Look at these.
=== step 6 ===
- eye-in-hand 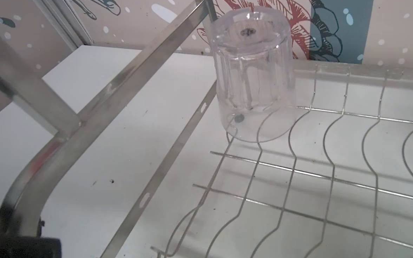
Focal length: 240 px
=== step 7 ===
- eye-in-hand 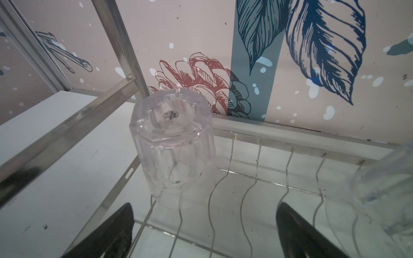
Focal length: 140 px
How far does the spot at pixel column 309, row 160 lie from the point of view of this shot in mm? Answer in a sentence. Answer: The camera's distance to the spot at pixel column 309, row 160 comes out to 242 millimeters.
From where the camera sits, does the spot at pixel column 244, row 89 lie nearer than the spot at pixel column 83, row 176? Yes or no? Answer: No
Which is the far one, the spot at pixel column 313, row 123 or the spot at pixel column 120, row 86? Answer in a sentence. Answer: Of the spot at pixel column 313, row 123 and the spot at pixel column 120, row 86, the one with the larger depth is the spot at pixel column 313, row 123.
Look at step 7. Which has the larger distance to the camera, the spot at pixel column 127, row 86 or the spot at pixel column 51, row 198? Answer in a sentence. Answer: In terms of distance to the camera, between the spot at pixel column 127, row 86 and the spot at pixel column 51, row 198 the larger belongs to the spot at pixel column 51, row 198.
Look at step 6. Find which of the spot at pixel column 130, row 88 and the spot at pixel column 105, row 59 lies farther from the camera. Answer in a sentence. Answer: Of the pair the spot at pixel column 130, row 88 and the spot at pixel column 105, row 59, the one farther out is the spot at pixel column 105, row 59.
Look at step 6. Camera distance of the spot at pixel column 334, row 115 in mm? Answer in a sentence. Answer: From the lens, the spot at pixel column 334, row 115 is about 282 millimeters away.
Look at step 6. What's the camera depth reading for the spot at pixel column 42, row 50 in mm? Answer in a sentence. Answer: Measured from the camera, the spot at pixel column 42, row 50 is 620 millimeters away.
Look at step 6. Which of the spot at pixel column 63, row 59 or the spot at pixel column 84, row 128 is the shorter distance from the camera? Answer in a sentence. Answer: Of the spot at pixel column 63, row 59 and the spot at pixel column 84, row 128, the camera is closer to the spot at pixel column 84, row 128.
